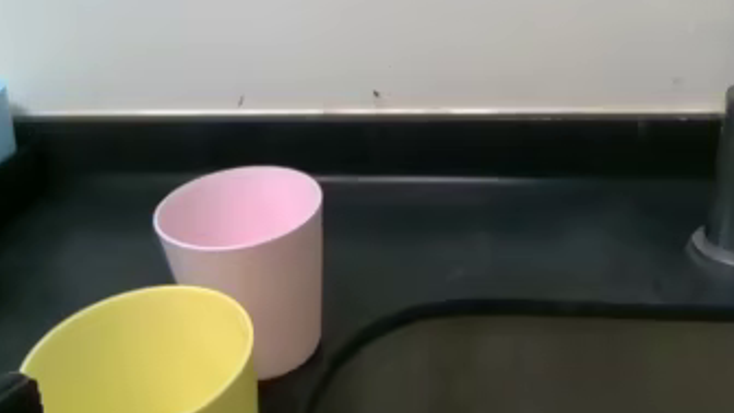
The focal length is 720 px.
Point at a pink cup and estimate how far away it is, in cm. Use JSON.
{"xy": [241, 217], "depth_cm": 36.0}
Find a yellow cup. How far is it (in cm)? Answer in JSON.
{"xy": [138, 368], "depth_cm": 26.4}
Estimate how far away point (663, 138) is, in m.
0.466
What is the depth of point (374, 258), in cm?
40.9
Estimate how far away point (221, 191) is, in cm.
35.5
